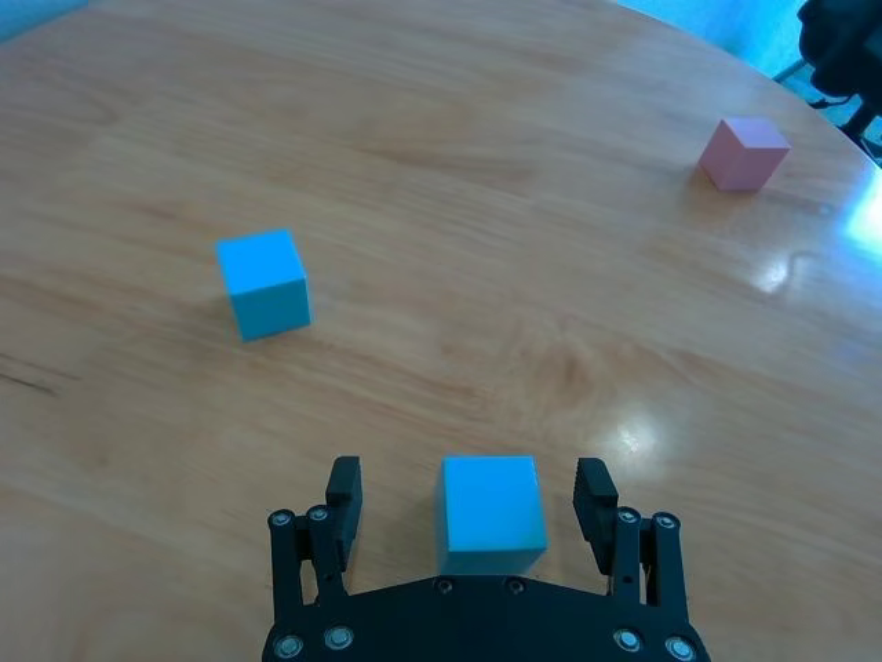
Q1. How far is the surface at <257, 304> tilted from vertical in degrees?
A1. 0 degrees.

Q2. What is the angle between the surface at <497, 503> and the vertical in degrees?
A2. 88 degrees.

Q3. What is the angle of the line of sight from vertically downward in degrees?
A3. 38 degrees.

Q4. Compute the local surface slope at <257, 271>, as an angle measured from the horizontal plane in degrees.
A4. 1 degree.

